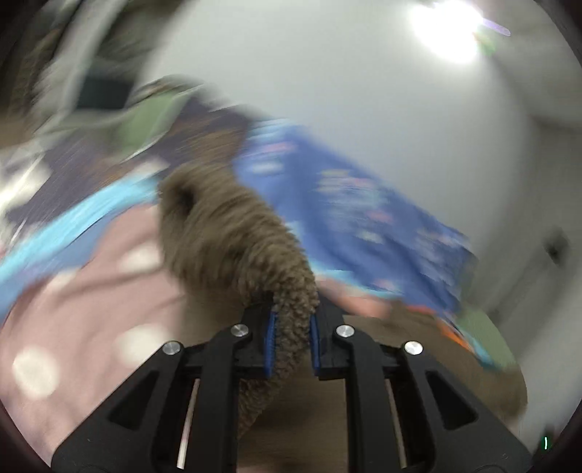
Please compare pixel (x=238, y=67) and pixel (x=327, y=346) and say which is nearer to the camera.
Answer: pixel (x=327, y=346)
Please compare pixel (x=449, y=315) and pixel (x=227, y=127) and say which is nearer to the camera.
Answer: pixel (x=227, y=127)
Along the viewing direction, how far away is pixel (x=377, y=159), in mm? A rough figure will do. Number only.
Answer: 1078
What's the depth of pixel (x=319, y=173) in this frame, in mm? A rough figure will do. Number only.
Answer: 981
Give me the range from the camera to pixel (x=232, y=83). [mm] A rough figure will do. Number only.
Answer: 1003
what is distance between pixel (x=319, y=173) and pixel (x=327, y=346)
[mm] A rough figure will do. Number only.
Answer: 966
